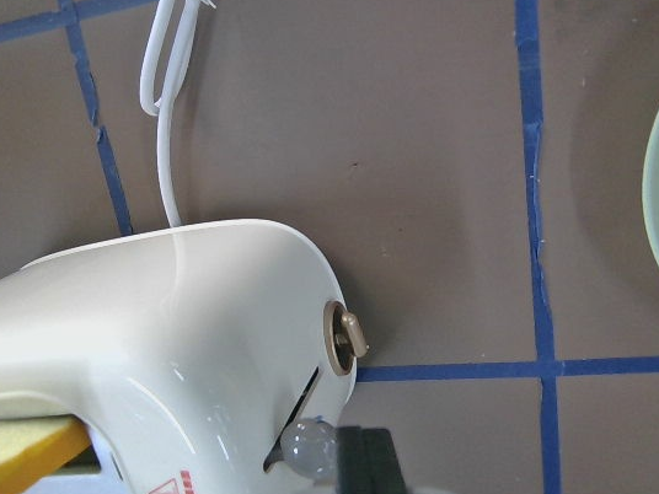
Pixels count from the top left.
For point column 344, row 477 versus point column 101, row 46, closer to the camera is point column 344, row 477.
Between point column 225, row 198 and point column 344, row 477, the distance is 9.2 in.
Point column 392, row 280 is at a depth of 13.0 in.
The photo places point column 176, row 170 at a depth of 13.4 in.
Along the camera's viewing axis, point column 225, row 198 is 13.4 in out.
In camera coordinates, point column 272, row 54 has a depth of 12.2 in.
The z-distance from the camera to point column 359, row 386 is 14.0 in.
